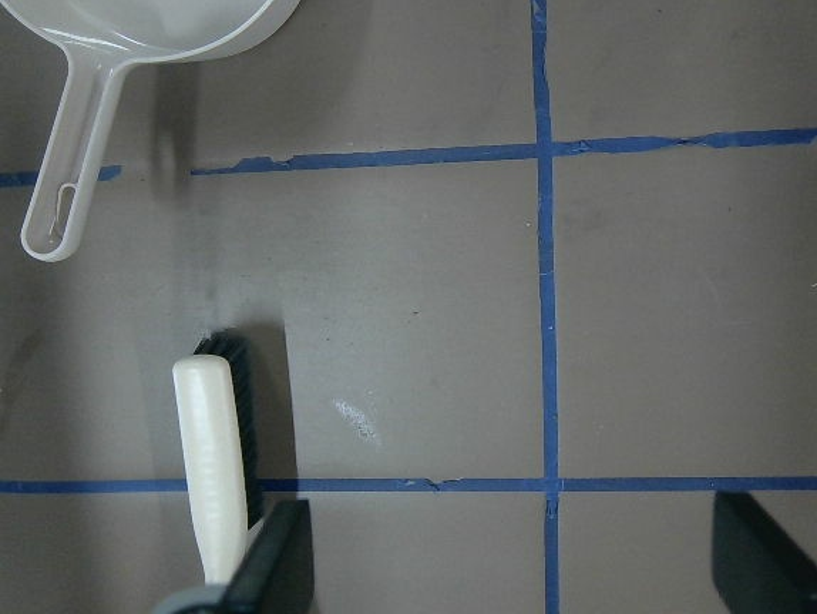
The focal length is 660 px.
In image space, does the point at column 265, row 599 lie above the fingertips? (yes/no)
no
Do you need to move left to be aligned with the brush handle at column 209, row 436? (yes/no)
yes
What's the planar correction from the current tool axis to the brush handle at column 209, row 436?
left by 17.8cm, down by 8.3cm
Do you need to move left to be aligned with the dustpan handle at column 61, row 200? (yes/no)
yes
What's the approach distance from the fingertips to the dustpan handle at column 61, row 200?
25.2cm
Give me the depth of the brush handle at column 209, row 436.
44.1cm
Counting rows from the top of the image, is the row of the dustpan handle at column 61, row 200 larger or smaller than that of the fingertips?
smaller
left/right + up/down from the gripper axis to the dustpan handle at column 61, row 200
left by 25.5cm, up by 7.4cm
